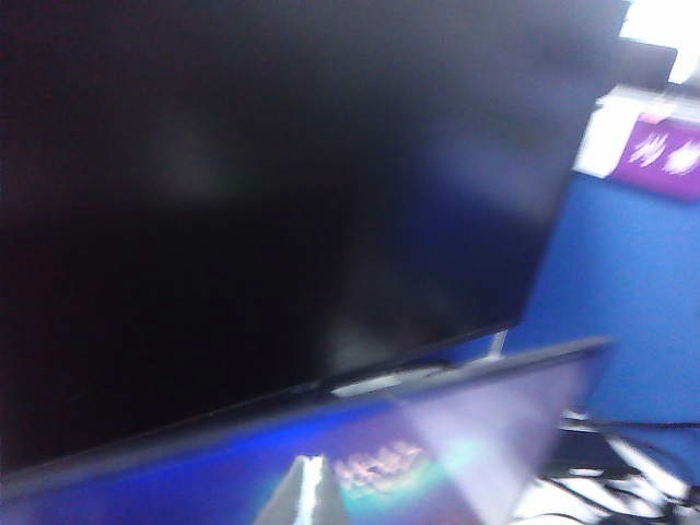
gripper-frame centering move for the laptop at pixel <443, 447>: Right 5.9 centimetres, then down 16.8 centimetres
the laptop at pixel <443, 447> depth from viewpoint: 30.5 centimetres
